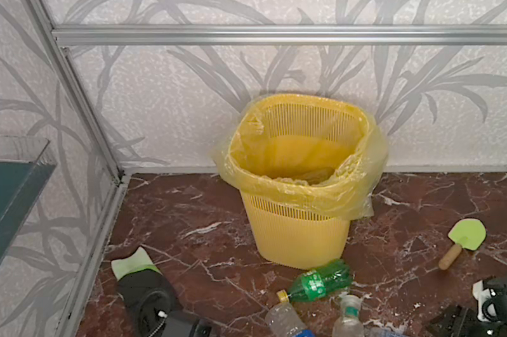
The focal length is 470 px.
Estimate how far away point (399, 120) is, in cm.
117.9
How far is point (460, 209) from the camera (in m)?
1.162
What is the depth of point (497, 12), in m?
0.965
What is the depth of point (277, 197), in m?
0.812
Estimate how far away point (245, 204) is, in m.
0.939
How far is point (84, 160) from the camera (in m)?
1.140
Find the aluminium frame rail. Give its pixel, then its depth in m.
(65, 35), 0.961 m
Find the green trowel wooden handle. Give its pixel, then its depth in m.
(470, 233), 1.107 m
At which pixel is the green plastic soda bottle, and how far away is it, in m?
(336, 276), 0.973 m
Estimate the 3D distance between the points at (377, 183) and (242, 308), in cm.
39.0
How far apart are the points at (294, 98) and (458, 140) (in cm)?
49.5
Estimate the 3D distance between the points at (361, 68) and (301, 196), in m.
0.418
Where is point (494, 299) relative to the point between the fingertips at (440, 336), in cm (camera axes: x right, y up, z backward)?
4.0, 9.7, 15.6
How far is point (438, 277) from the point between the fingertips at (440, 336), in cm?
20.7
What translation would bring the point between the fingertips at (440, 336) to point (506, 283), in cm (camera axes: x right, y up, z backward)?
4.7, 12.4, 18.2
